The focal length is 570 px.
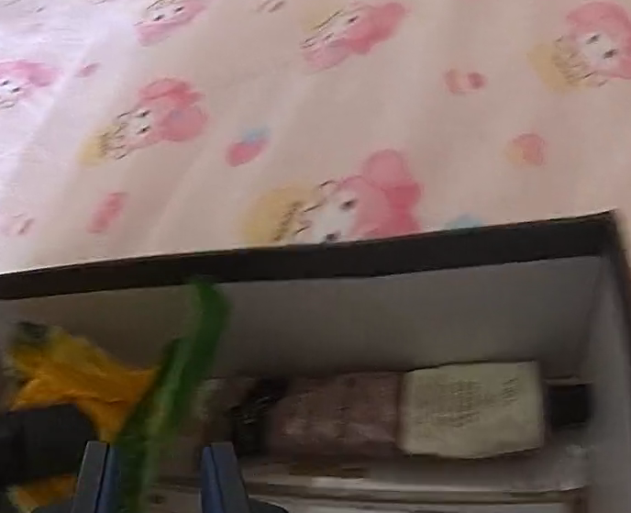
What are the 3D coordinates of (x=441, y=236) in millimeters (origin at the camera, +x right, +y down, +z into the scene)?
(35, -6, 153)

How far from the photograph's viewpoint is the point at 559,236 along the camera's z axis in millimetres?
147

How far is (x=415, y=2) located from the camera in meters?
0.380

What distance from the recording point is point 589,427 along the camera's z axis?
0.174 metres

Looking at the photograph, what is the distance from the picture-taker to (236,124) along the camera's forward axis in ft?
1.175

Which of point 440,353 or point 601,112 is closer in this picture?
point 440,353

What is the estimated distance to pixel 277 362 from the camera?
214 millimetres

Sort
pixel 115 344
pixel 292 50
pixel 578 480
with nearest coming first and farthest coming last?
1. pixel 578 480
2. pixel 115 344
3. pixel 292 50

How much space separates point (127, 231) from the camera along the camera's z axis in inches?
12.79

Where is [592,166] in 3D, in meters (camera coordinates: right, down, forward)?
(0.141, -0.046, 0.257)

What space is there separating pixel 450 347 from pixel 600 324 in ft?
0.177

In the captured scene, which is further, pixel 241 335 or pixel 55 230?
pixel 55 230

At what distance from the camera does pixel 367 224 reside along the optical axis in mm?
276

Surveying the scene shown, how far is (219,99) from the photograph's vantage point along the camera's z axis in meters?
0.381

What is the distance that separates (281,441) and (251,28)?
343 mm

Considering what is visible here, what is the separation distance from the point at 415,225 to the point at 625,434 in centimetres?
15.6

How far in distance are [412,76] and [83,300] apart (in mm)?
237

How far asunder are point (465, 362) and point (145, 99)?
12.58 inches

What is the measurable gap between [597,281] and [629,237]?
0.312ft

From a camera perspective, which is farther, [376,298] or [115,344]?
[115,344]

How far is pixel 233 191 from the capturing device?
322 mm

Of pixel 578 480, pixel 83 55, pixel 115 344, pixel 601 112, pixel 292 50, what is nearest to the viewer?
pixel 578 480

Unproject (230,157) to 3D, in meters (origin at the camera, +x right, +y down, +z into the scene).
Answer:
(-0.050, -0.060, 0.339)
